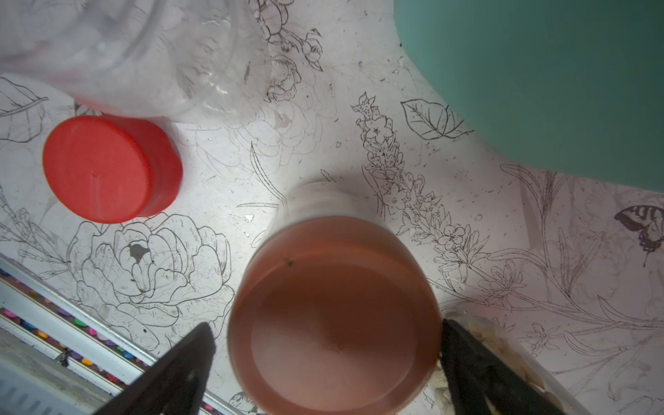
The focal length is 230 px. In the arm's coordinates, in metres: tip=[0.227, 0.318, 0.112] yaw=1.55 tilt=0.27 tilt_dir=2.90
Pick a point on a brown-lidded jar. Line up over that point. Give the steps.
Brown-lidded jar: at (334, 317)
Spot straight below the gripper: (327, 336)
Offset right in the picture ≈ 0.003 m
Offset up in the picture ≈ 0.015 m
Picture right, in the arm's axes = (cos(yaw), sin(yaw)) = (cos(1.55), sin(1.55)) = (0.021, 1.000)
Picture up, in the arm's axes = (-sin(yaw), cos(yaw)) = (-1.000, 0.021)
Move = offset right · picture right + offset up · picture up = 0.003 · (0.021, 1.000) + 0.015 · (-1.000, 0.021) = (-0.015, 0.003) m
Goal = tip + move = (0.227, 0.318) + (-0.015, 0.003) = (0.212, 0.321) m
Length of the move = √((-0.015)² + 0.003²) = 0.015 m
Lined up to begin with (within 0.02 m)? 0.015 < 0.02, so yes
